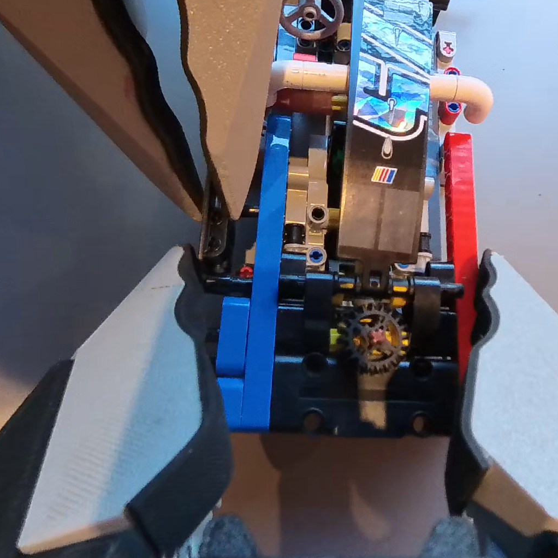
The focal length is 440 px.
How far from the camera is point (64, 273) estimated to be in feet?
0.61

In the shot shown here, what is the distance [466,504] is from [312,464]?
104mm

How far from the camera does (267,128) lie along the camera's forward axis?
0.15 m

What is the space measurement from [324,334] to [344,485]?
0.237 feet

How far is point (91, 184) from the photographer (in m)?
0.20

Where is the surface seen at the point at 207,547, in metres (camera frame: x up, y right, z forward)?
(-0.036, -0.009, 0.060)

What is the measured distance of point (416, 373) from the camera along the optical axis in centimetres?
13.1

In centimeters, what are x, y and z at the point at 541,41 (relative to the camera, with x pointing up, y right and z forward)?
(12.0, 13.5, 21.1)

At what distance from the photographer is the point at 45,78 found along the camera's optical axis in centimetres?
20.9

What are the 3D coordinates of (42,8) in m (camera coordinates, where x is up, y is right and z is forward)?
(0.055, -0.047, 0.100)

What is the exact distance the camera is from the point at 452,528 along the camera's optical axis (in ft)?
0.18

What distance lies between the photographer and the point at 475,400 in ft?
0.24

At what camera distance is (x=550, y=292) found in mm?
179

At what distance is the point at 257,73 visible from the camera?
10.9cm
